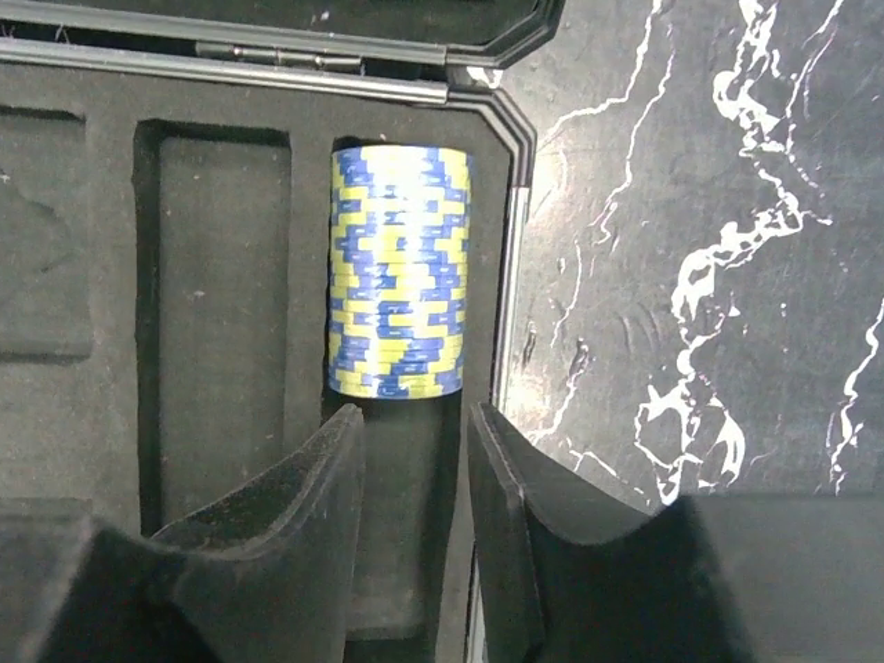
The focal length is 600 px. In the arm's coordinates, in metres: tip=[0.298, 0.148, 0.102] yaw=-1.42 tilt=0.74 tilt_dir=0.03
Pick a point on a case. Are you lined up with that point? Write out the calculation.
Case: at (87, 141)
Where the gripper would land if it went straight down: (411, 402)
Gap right in the picture ≈ -0.084 m
Gap up in the picture ≈ 0.069 m
Picture right, in the arm's axes = (cos(yaw), sin(yaw)) = (cos(-1.42), sin(-1.42)) = (0.150, -0.989)
Picture up, in the arm's axes = (-sin(yaw), cos(yaw)) = (0.989, 0.150)
Move = gap right × picture right + gap up × picture up = -0.084 × (0.150, -0.989) + 0.069 × (0.989, 0.150) = (0.056, 0.093) m
Target = tip + move = (0.298, 0.148) + (0.056, 0.093) = (0.354, 0.241) m
Distance to move = √(0.056² + 0.093²) = 0.109 m
Lined up (within 0.02 m)? 0.109 ≥ 0.02, so no
